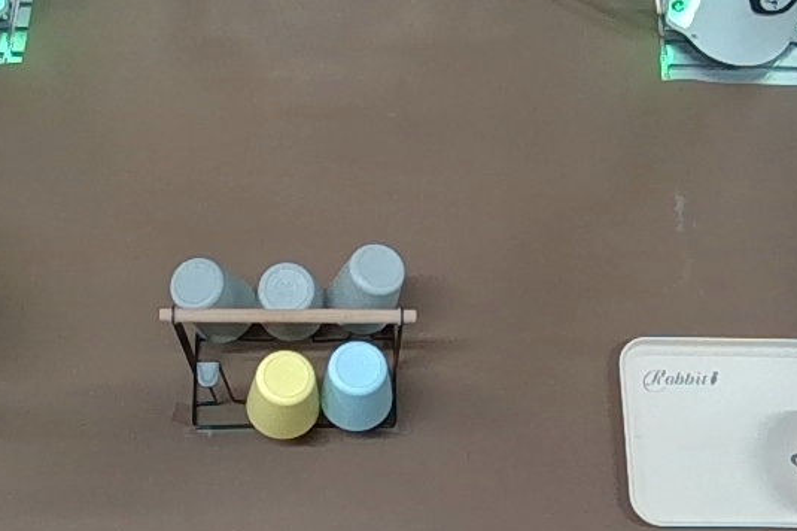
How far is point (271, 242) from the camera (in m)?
1.185
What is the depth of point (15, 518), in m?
1.075
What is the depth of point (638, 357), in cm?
112.6
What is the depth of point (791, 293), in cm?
115.7
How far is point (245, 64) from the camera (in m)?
1.256
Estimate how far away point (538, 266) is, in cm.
117.3
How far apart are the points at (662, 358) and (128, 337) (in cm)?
62.3
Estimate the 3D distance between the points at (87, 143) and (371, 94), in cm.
36.6
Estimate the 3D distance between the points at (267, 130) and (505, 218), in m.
0.320
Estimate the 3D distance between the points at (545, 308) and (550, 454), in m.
0.179
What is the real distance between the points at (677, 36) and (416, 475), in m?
0.698
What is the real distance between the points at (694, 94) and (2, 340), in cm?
91.5
